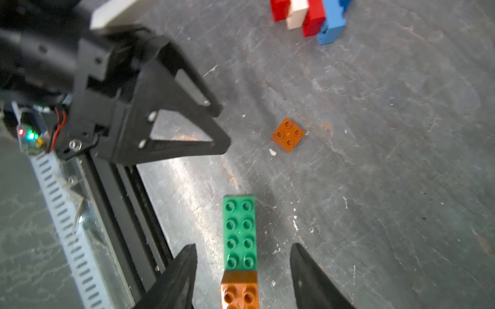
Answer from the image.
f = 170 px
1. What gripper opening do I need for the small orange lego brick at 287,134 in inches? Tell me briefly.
roughly 1.2 inches
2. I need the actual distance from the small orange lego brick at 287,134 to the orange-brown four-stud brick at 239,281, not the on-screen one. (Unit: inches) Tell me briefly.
Straight line: 6.3 inches.
